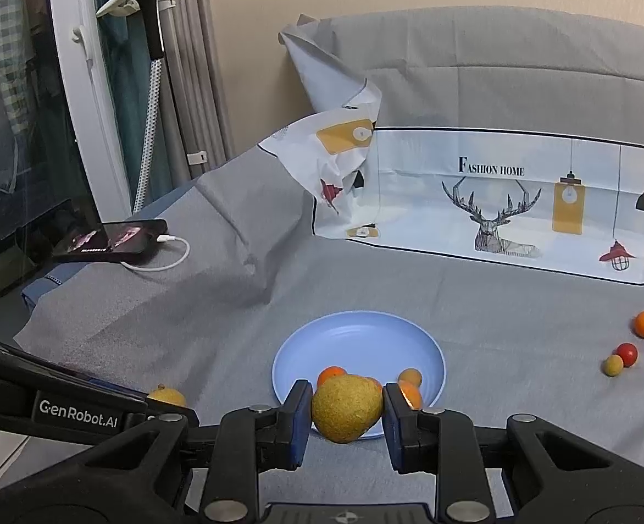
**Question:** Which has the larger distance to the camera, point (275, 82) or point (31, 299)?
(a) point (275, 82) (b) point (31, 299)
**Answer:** a

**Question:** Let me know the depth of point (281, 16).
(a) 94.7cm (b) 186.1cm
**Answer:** a

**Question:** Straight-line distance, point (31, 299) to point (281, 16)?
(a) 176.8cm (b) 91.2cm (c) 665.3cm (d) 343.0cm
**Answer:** b

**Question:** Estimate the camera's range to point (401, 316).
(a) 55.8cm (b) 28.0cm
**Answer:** a

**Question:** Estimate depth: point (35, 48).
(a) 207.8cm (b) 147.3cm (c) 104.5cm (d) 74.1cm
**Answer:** c

